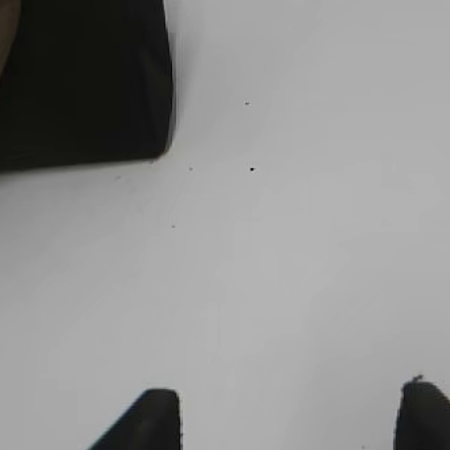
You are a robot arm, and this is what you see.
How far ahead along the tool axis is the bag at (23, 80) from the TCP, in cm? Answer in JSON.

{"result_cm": 31.8}

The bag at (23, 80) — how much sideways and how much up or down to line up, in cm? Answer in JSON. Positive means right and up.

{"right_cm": -15.1, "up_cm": 2.8}

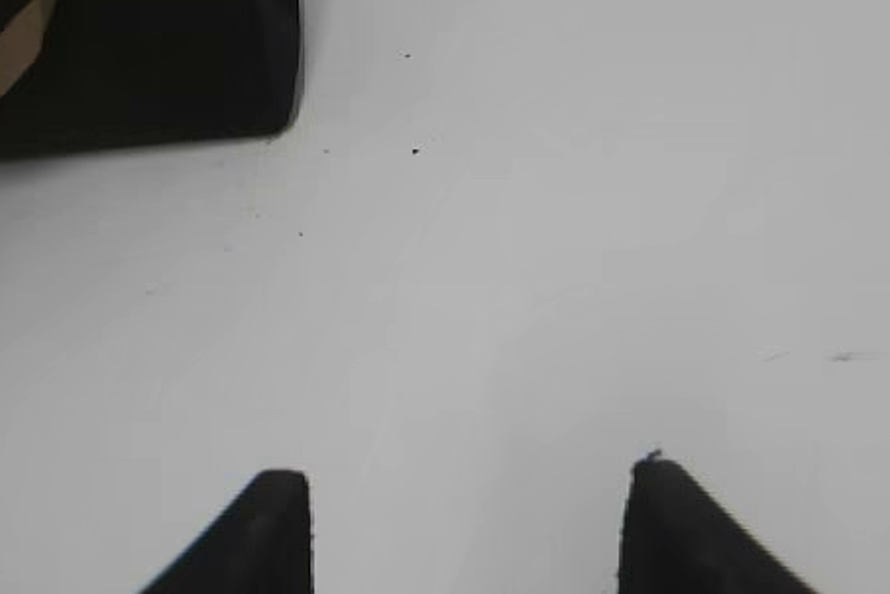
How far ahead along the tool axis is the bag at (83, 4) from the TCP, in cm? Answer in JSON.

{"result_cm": 31.6}

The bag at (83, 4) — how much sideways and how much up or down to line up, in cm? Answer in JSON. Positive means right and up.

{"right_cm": -14.9, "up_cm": 3.5}

